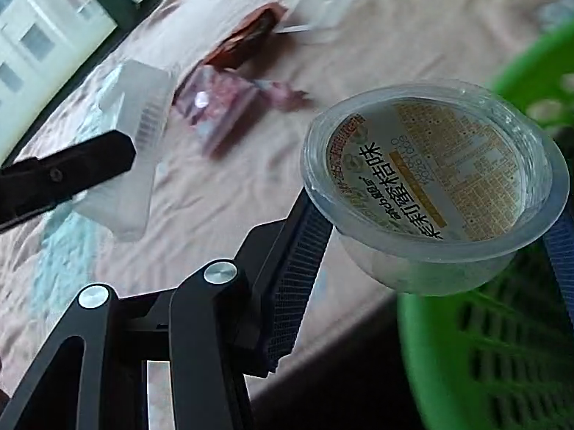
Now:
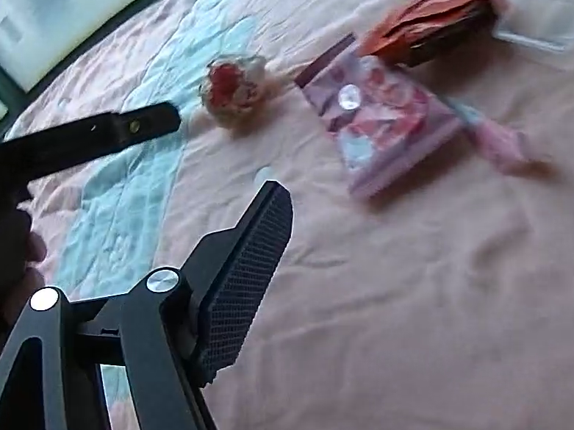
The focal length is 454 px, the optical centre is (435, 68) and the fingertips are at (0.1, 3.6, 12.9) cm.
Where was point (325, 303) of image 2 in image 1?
[192, 225]
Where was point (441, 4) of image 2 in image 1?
[246, 22]
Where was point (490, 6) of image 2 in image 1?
[273, 14]
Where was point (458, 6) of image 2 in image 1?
[255, 20]
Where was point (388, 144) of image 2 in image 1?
[219, 117]
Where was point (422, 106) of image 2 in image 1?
[236, 86]
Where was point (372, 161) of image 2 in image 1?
[212, 130]
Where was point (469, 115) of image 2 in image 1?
[263, 84]
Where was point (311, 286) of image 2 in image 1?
[185, 218]
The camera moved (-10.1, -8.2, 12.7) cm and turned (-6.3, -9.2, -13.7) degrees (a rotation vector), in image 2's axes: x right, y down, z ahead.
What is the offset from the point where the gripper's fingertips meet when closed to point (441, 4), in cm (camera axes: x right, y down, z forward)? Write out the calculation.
In image 1: (246, 22)
Lens distortion: too large to triangulate
Estimated depth ≈ 30.1 cm
Right of the camera = (x - centre x) × depth / focal length = (441 - 435) × 30.1 / 454 = 0.4 cm
Down from the camera = (y - centre y) × depth / focal length = (4 - 68) × 30.1 / 454 = -4.2 cm
From the fingertips = (right, down, depth) - fingertips = (0.4, -4.2, 30.1) - (0.1, 3.6, 12.9) = (0.3, -7.8, 17.2) cm
Between the fingers? no
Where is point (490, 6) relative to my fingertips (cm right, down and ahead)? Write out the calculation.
In image 1: (273, 14)
Lens distortion: too large to triangulate
Estimated depth ≈ 29.1 cm
Right of the camera = (x - centre x) × depth / focal length = (490 - 435) × 29.1 / 454 = 3.5 cm
Down from the camera = (y - centre y) × depth / focal length = (6 - 68) × 29.1 / 454 = -4.0 cm
From the fingertips = (right, down, depth) - fingertips = (3.5, -4.0, 29.1) - (0.1, 3.6, 12.9) = (3.4, -7.6, 16.2) cm
Between the fingers? no
